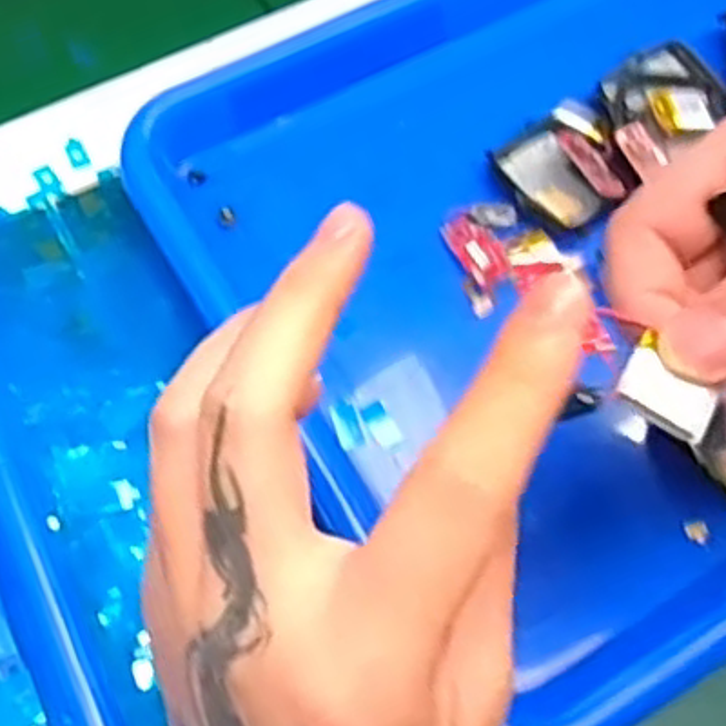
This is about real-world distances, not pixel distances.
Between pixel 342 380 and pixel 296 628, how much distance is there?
16.4 cm

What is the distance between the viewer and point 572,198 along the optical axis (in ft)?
1.26

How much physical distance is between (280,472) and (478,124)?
244 millimetres

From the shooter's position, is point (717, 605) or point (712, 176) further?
point (717, 605)

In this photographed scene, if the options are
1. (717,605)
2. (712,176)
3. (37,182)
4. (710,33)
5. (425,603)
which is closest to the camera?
(425,603)

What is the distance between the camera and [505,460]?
190 millimetres

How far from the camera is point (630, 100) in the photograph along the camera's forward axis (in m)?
0.39

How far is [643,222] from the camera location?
0.25 metres

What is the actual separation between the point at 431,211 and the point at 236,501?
0.679ft

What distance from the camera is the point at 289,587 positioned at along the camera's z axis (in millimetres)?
200

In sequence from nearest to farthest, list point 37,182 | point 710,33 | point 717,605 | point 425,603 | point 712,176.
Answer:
point 425,603 < point 712,176 < point 717,605 < point 37,182 < point 710,33

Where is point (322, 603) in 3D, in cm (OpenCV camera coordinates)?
(-0.8, 4.4, 19.8)

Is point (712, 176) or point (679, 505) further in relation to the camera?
point (679, 505)

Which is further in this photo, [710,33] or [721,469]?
[710,33]

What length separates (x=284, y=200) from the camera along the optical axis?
37.6cm

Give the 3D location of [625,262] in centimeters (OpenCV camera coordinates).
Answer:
(6.2, -2.5, 25.1)

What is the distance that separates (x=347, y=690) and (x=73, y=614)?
13.1cm

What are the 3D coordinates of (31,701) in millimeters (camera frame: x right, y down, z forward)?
(-97, 97, 305)

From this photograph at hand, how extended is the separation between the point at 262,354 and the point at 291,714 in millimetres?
66

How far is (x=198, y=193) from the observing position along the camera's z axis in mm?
370

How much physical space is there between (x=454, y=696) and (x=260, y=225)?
19.3cm

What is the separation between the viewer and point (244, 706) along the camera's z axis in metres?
0.20

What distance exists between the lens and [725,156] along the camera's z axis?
0.801 feet
